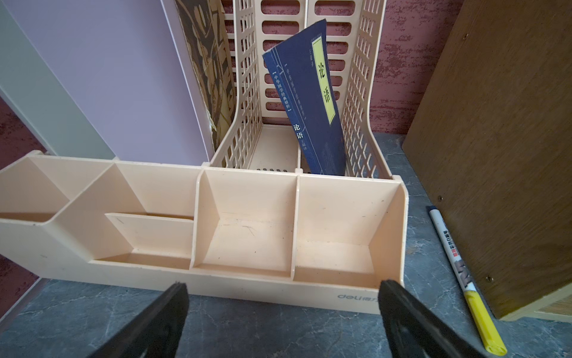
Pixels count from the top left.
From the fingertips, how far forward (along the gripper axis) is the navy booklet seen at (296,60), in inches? 5.9 in
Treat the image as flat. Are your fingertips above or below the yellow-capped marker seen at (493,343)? above
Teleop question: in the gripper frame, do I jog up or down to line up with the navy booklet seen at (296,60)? up
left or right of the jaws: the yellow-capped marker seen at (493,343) right
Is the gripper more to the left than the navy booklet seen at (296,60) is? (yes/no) yes
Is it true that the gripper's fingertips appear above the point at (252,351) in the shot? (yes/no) yes
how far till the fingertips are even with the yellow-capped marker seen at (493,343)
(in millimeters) 22 mm
